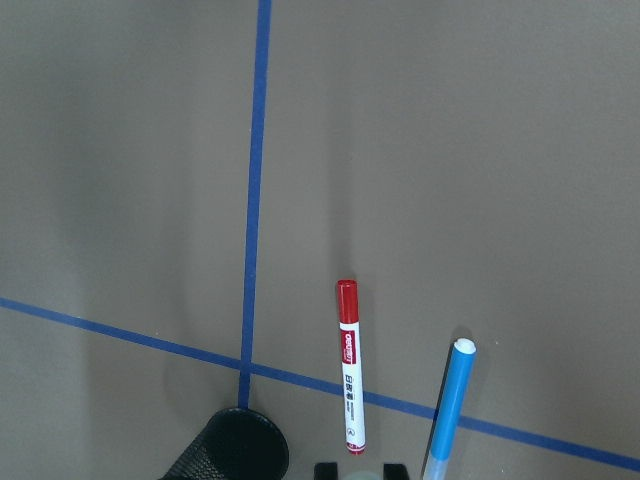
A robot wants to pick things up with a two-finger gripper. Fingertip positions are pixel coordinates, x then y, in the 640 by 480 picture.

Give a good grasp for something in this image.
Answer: [[332, 365], [376, 368]]

